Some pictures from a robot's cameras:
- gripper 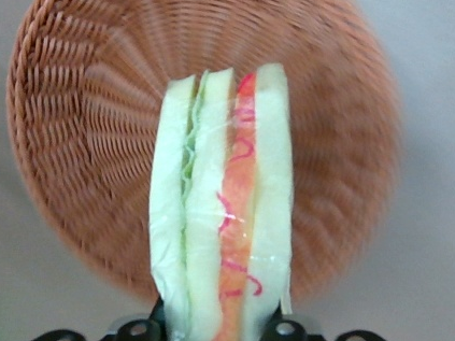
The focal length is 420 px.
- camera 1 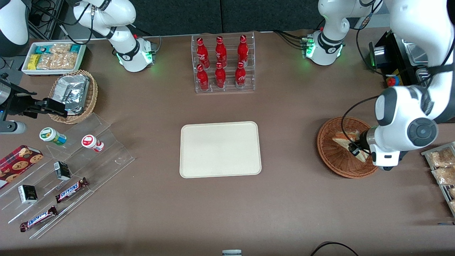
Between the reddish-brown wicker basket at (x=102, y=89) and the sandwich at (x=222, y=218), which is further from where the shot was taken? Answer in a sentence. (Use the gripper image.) That's the reddish-brown wicker basket.
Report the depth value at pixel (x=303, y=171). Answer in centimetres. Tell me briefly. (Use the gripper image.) Estimated at 33.0 cm.
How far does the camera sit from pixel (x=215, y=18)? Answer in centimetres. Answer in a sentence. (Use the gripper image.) I'd say 30.7 cm.
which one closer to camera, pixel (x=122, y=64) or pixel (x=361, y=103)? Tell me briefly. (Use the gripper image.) Looks like pixel (x=361, y=103).
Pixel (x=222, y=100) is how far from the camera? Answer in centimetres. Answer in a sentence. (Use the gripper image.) That's 15.1 cm.
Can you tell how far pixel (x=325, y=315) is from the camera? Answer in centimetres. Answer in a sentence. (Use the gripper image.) It's about 38.3 cm away.
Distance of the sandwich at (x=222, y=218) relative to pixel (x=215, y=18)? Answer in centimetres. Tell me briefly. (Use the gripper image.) Around 21.5 cm, point to point.
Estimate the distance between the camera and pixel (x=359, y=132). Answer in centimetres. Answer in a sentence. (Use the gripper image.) The camera is 29.2 cm from pixel (x=359, y=132).
